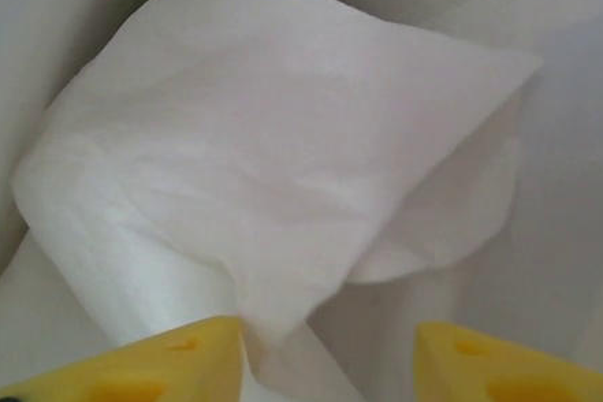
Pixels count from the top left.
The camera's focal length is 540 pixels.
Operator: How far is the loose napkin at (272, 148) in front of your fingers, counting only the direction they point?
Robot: That'd be 4.3 centimetres.
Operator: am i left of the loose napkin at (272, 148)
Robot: Nope
